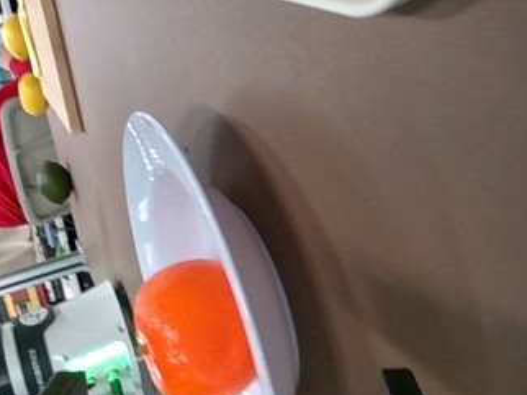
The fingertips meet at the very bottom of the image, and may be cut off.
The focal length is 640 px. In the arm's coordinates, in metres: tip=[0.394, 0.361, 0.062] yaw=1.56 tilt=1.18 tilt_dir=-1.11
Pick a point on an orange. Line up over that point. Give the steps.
Orange: at (193, 340)
Where the gripper would land: (426, 313)
Error right in the picture ≈ -0.098 m
Error up in the picture ≈ -0.086 m
Picture right, in the arm's axes = (cos(yaw), sin(yaw)) = (cos(1.56), sin(1.56)) = (0.011, 1.000)
Picture up, in the arm's axes = (-sin(yaw), cos(yaw)) = (-1.000, 0.011)
Move = error right · picture right + error up · picture up = -0.098 · (0.011, 1.000) + (-0.086) · (-1.000, 0.011) = (0.085, -0.099) m
Target = tip + move = (0.394, 0.361) + (0.085, -0.099) = (0.479, 0.262) m
Distance to move = √(0.085² + (-0.099)²) = 0.130 m
Lined up before moving (within 0.02 m)? 0.130 ≥ 0.02, so no
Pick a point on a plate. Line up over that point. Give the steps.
Plate: at (182, 220)
Where the gripper would land: (426, 313)
Error right in the picture ≈ -0.189 m
Error up in the picture ≈ -0.087 m, ignoring height (the point only appears above the landing spot because of the viewpoint)
Picture right, in the arm's axes = (cos(yaw), sin(yaw)) = (cos(1.56), sin(1.56)) = (0.011, 1.000)
Picture up, in the arm's axes = (-sin(yaw), cos(yaw)) = (-1.000, 0.011)
Move = error right · picture right + error up · picture up = -0.189 · (0.011, 1.000) + (-0.087) · (-1.000, 0.011) = (0.085, -0.190) m
Target = tip + move = (0.394, 0.361) + (0.085, -0.190) = (0.479, 0.171) m
Distance to move = √(0.085² + (-0.190)²) = 0.208 m
Lined up before moving (within 0.02 m)? 0.208 ≥ 0.02, so no
